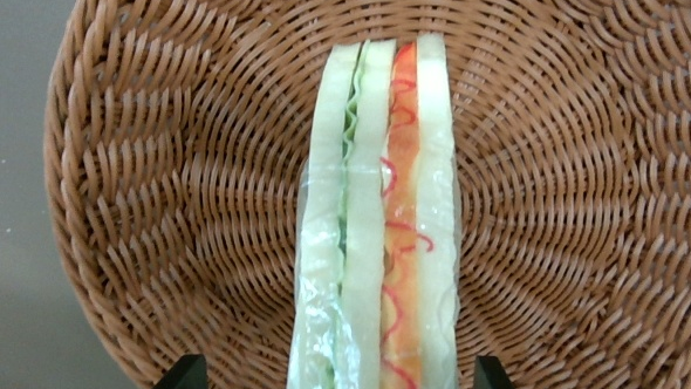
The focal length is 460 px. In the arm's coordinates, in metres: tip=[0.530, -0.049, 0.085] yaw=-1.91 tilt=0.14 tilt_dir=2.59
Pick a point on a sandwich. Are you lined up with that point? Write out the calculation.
Sandwich: pixel (375, 258)
Where the gripper would land: (344, 362)
Offset right in the picture ≈ 0.012 m
Offset up in the picture ≈ 0.046 m
Picture right, in the arm's axes = (cos(yaw), sin(yaw)) = (cos(-1.91), sin(-1.91)) = (-0.333, -0.943)
Picture up, in the arm's axes = (-sin(yaw), cos(yaw)) = (0.943, -0.333)
Move = offset right × picture right + offset up × picture up = 0.012 × (-0.333, -0.943) + 0.046 × (0.943, -0.333) = (0.039, -0.027) m
New position = tip + move = (0.530, -0.049) + (0.039, -0.027) = (0.569, -0.076) m
Length of the move = √(0.039² + (-0.027)²) = 0.047 m
Lined up (within 0.02 m)? 0.047 ≥ 0.02, so no
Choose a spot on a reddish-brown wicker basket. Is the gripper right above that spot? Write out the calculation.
Reddish-brown wicker basket: pixel (176, 164)
Where the gripper would land: (344, 362)
Offset right in the picture ≈ -0.085 m
Offset up in the picture ≈ 0.059 m
Picture right, in the arm's axes = (cos(yaw), sin(yaw)) = (cos(-1.91), sin(-1.91)) = (-0.333, -0.943)
Picture up, in the arm's axes = (-sin(yaw), cos(yaw)) = (0.943, -0.333)
Move = offset right × picture right + offset up × picture up = -0.085 × (-0.333, -0.943) + 0.059 × (0.943, -0.333) = (0.084, 0.061) m
New position = tip + move = (0.530, -0.049) + (0.084, 0.061) = (0.614, 0.012) m
Length of the move = √(0.084² + 0.061²) = 0.104 m
Lined up (within 0.02 m)? 0.104 ≥ 0.02, so no
